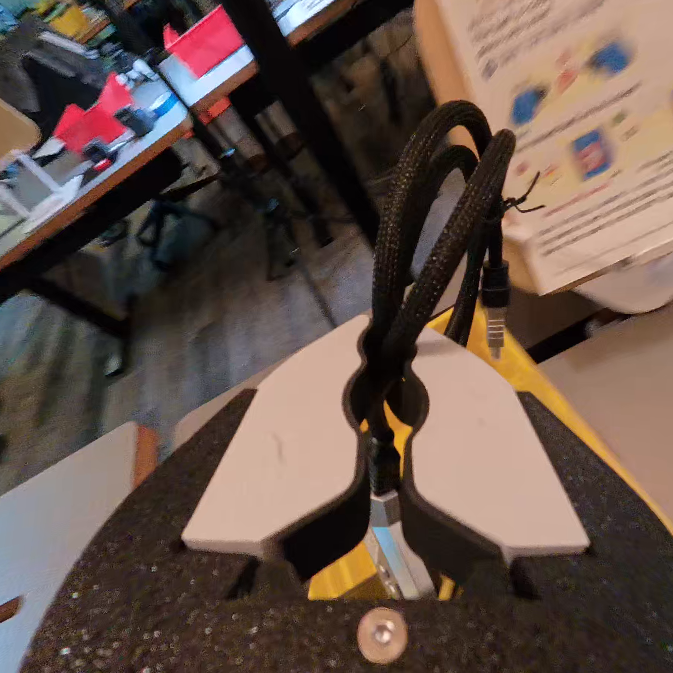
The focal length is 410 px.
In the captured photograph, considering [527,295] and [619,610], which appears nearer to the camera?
[619,610]

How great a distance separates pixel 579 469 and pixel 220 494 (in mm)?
65

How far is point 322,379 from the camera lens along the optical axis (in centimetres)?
9.8

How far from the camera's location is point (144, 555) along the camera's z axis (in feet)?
0.209

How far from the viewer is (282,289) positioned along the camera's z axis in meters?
1.802

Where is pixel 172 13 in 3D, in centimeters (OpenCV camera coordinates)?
(-104.2, -209.7, 293.7)

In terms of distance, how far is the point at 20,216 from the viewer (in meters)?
1.635

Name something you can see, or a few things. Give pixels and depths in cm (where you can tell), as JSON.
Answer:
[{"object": "coiled black cable", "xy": [431, 207]}, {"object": "bin", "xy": [520, 364], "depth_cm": 27.8}]

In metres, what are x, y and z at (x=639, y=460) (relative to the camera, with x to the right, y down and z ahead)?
(0.238, 0.099, 0.288)

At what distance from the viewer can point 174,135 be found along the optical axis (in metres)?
1.330

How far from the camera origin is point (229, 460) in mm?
78

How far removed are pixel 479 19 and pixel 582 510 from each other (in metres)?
0.279

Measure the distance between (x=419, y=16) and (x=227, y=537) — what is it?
0.955 ft

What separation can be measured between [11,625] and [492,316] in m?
0.613

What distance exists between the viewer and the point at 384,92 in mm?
2290

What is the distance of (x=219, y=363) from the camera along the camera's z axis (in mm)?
1744
